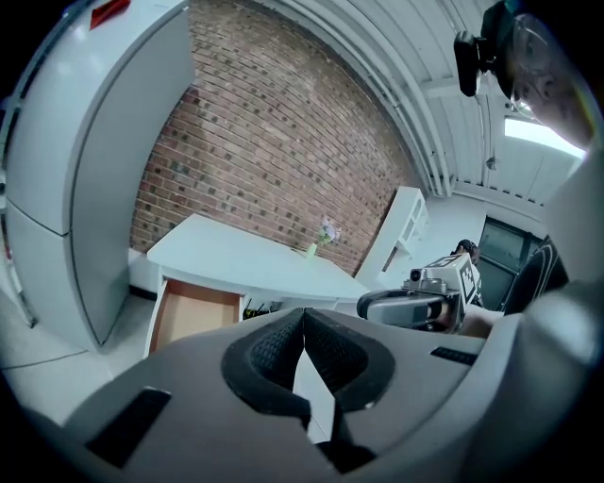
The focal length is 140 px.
The drawer seen at column 193, row 314 vs the surface at column 255, row 223, which is nearer the lens?
Going with the drawer seen at column 193, row 314.
Which one's further back, the surface at column 284, row 124 or the surface at column 309, row 214?
Farther: the surface at column 309, row 214
At what distance from the camera does the surface at column 214, row 260 appear?
Depth: 47.8 centimeters.
Who is nearer to the camera, the surface at column 329, row 176 or the surface at column 334, row 261?
The surface at column 329, row 176 is in front.
How much distance lies between the drawer seen at column 193, row 314 and the surface at column 284, row 124, point to point?
It's about 128.5 centimeters.
